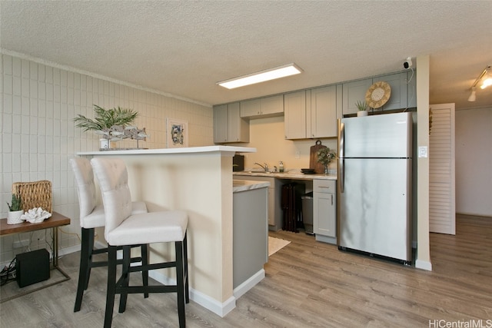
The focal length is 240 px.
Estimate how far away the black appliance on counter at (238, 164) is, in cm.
477.0
